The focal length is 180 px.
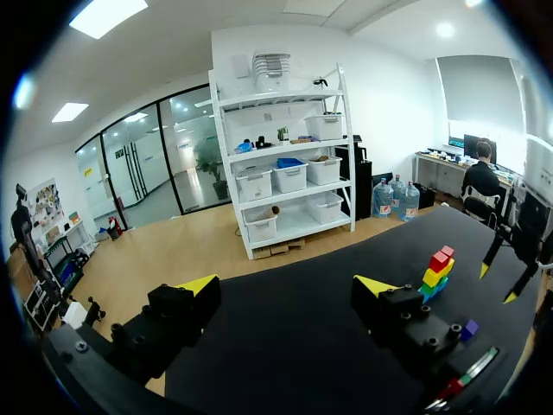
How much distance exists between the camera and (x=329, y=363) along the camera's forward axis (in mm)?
231

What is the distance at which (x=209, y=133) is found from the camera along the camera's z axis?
262.4cm

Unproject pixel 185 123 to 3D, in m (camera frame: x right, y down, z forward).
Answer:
(-1.644, -1.458, 2.431)

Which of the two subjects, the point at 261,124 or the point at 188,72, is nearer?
the point at 261,124

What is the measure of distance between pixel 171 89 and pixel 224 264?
2.751m

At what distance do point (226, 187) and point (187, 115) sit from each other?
1463 mm

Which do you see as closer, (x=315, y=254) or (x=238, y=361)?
(x=238, y=361)

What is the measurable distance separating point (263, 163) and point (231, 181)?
21.04 inches

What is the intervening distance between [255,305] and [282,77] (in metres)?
1.582

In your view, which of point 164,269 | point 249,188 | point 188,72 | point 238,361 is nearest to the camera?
point 238,361

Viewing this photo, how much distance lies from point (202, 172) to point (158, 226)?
1.272 meters

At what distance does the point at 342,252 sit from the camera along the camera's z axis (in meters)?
0.519

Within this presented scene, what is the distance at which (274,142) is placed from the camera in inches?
71.69

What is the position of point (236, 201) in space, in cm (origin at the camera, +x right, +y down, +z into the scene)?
(-40.4, -8.6, 148.1)

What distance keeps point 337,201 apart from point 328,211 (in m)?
0.141

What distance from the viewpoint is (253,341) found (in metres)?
0.296

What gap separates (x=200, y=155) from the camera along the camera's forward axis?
2734mm

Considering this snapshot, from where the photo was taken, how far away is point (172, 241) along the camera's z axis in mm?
2177

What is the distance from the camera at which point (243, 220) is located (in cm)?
158.7

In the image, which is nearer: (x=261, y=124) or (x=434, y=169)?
(x=261, y=124)

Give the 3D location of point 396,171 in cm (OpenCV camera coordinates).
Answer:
(168.1, -60.0, 233.6)

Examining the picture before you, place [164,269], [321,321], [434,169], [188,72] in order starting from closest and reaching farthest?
1. [321,321]
2. [164,269]
3. [188,72]
4. [434,169]

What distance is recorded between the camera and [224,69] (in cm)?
136.5
